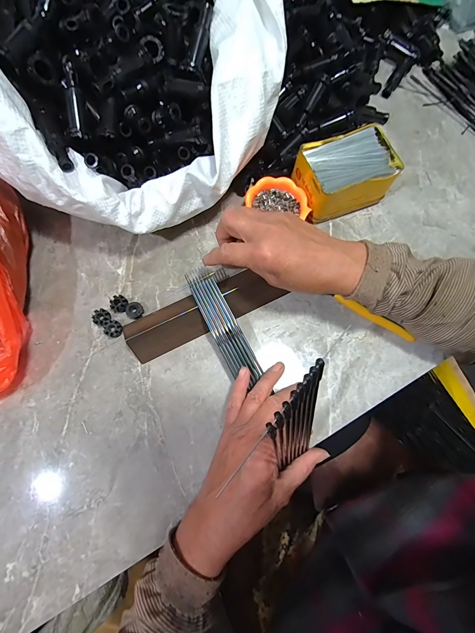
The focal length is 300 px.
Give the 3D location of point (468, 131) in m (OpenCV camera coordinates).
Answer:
(0.353, -0.283, 0.460)

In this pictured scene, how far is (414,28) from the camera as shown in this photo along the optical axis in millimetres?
500

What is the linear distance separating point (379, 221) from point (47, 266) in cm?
42.9

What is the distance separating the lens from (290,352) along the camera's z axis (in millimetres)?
349

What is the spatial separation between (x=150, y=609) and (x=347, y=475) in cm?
32.3

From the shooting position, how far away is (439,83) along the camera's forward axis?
1.572ft

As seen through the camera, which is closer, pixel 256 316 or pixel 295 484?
pixel 295 484

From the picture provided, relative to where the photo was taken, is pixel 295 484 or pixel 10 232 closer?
pixel 295 484

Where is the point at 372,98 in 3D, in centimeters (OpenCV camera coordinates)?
(21.4, -34.5, 47.7)

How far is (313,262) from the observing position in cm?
28.0

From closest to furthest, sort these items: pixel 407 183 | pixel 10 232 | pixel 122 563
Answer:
1. pixel 122 563
2. pixel 10 232
3. pixel 407 183

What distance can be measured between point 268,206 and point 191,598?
0.408 metres

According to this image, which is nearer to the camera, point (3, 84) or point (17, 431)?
point (3, 84)

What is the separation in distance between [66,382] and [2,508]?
0.130 m

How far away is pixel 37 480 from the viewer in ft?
0.998

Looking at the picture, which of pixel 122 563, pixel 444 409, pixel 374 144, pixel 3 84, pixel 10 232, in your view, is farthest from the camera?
pixel 444 409

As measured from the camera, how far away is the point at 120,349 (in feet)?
1.124

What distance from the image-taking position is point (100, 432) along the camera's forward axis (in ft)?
1.046

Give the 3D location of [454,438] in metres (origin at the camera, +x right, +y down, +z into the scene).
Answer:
(0.743, 0.418, 1.030)

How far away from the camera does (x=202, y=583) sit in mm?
245

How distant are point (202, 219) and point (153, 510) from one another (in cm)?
33.5

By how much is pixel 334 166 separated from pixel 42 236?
370 mm

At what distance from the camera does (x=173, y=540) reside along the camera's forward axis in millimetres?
272
